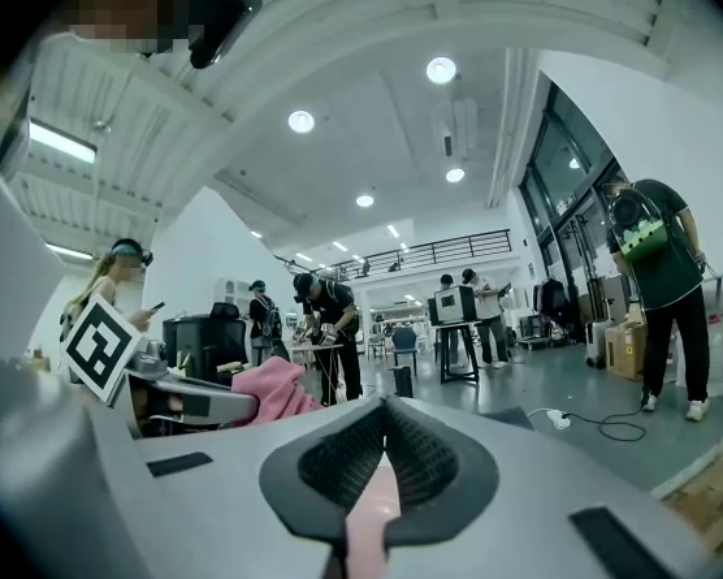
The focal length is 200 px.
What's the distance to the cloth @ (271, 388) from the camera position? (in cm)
19.1 cm.
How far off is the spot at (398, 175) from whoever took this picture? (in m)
4.764 m.
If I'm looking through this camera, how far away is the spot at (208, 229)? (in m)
3.104 m.
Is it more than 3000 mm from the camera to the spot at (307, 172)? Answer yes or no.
Yes.
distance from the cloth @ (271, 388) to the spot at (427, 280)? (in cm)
545.8 cm.
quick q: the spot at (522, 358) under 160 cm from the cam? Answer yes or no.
No.
